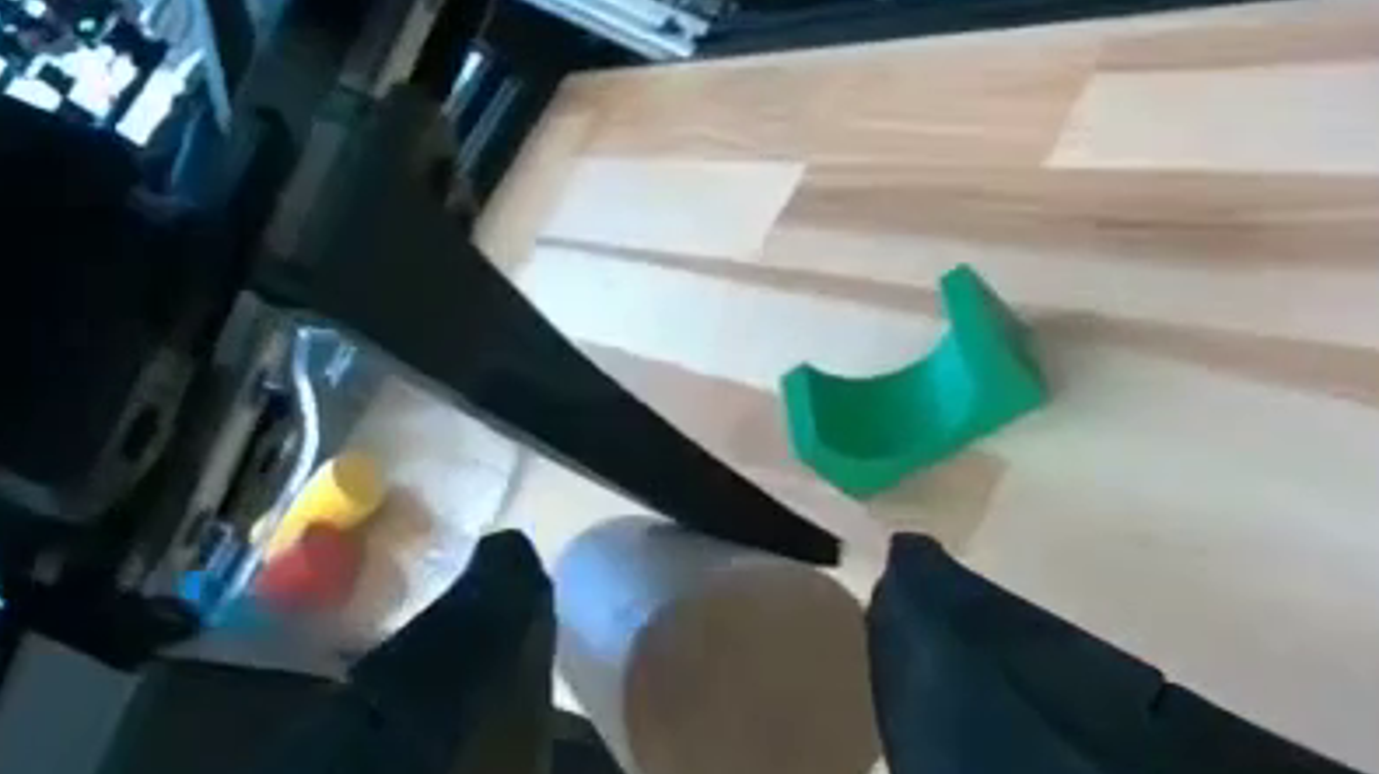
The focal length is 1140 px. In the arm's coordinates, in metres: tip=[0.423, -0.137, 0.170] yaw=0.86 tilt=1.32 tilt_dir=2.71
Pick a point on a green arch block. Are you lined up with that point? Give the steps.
Green arch block: pixel (883, 425)
Spot straight below the gripper: (770, 637)
Error right in the image ≈ -0.044 m (measured in the arm's xy plane; from this camera angle, the point appears right of the landing spot)
Error up in the image ≈ 0.156 m
Image right, in the arm's axes = (cos(yaw), sin(yaw)) = (cos(0.86), sin(0.86)) = (0.652, 0.758)
Image up, in the arm's axes = (-sin(yaw), cos(yaw)) = (-0.758, 0.652)
Move = error right · image right + error up · image up = -0.044 · (0.652, 0.758) + 0.156 · (-0.758, 0.652) = (-0.147, 0.068) m
Target = tip + move = (0.423, -0.137) + (-0.147, 0.068) = (0.276, -0.069) m
Length of the move = √((-0.147)² + 0.068²) = 0.162 m
Lined up (within 0.02 m)? 0.162 ≥ 0.02, so no
